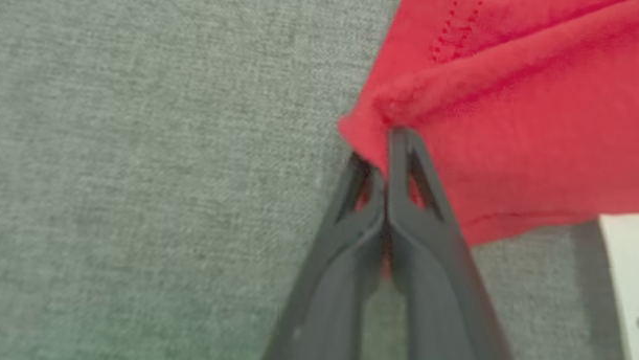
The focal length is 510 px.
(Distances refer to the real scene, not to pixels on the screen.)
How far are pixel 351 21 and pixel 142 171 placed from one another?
0.202 ft

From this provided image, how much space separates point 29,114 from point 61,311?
1.67 inches

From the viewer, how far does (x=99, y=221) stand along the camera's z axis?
0.348 feet

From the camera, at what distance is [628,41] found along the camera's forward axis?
11.9 centimetres

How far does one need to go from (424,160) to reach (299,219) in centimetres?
2.9

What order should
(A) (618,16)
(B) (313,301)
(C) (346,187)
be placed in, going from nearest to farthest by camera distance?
(B) (313,301), (C) (346,187), (A) (618,16)

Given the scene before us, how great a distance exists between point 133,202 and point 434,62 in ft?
0.25

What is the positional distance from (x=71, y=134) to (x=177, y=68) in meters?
0.03

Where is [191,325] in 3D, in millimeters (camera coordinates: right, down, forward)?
(-23, 27, 101)

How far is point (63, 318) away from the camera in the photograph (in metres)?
0.10

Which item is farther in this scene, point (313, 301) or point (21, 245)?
point (21, 245)

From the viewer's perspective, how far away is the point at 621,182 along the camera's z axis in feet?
0.36

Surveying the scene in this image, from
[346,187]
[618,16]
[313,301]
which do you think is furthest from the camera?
[618,16]

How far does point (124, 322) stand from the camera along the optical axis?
0.10 metres

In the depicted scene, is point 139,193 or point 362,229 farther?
point 139,193

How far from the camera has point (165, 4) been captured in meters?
0.12

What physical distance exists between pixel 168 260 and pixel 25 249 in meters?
0.03

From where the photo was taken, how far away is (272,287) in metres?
0.10

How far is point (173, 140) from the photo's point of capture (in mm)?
113

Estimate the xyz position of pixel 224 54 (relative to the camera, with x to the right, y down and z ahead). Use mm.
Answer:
(-22, -30, 121)

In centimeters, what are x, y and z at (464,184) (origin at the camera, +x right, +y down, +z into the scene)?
(3.3, 0.1, 11.1)

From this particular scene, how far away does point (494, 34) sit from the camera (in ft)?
0.40

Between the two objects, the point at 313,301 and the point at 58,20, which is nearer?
the point at 313,301
